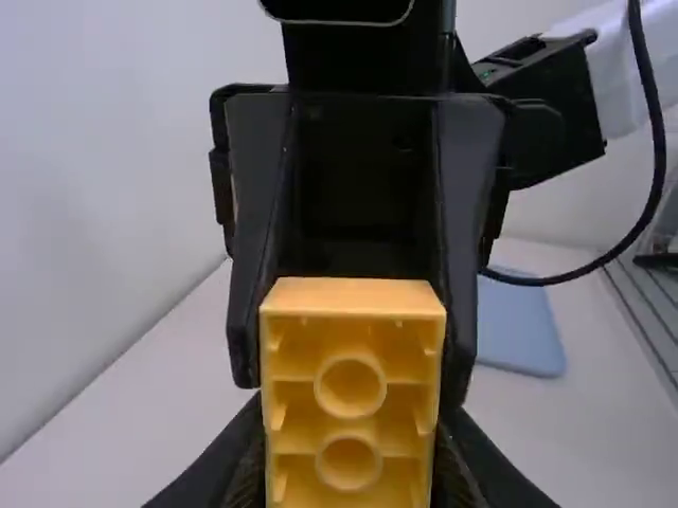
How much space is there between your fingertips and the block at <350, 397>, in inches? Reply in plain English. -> The block at <350, 397> lies roughly 0.8 inches from the fingertips.
